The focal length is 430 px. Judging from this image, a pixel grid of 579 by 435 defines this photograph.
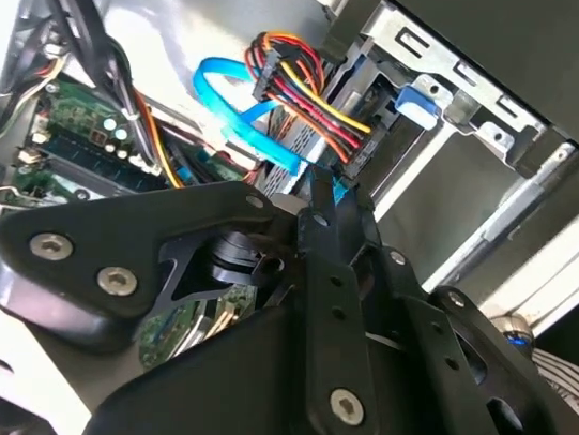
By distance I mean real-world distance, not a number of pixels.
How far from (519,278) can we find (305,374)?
0.426m

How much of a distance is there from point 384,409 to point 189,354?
0.119 feet

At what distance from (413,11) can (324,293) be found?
0.319ft

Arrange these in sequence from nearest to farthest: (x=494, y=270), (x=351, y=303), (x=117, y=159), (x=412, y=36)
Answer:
(x=351, y=303) → (x=412, y=36) → (x=494, y=270) → (x=117, y=159)

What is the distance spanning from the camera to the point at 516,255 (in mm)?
184

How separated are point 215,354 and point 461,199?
19.4 cm

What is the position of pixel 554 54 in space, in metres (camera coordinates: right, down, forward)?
(0.090, -0.055, 0.139)

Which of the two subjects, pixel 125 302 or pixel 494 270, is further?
pixel 494 270

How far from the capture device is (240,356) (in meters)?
0.075

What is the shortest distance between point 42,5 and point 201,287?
18.8cm

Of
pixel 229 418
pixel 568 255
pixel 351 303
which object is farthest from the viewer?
pixel 568 255

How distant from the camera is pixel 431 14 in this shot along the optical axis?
0.132 meters

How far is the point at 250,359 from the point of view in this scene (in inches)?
2.96

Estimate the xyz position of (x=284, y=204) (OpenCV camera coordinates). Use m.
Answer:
(-0.002, -0.004, 0.130)

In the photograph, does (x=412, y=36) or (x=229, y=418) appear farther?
(x=412, y=36)

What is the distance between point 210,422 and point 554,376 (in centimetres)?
72.8

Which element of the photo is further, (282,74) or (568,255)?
(568,255)

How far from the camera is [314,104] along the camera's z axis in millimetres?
168

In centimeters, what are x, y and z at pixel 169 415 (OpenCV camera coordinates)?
(-1.7, 2.8, 6.0)

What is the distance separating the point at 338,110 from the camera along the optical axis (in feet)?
0.564

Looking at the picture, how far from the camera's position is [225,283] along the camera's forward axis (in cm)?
11.2

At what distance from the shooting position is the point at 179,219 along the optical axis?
0.314ft

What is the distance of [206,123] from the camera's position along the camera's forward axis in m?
0.266
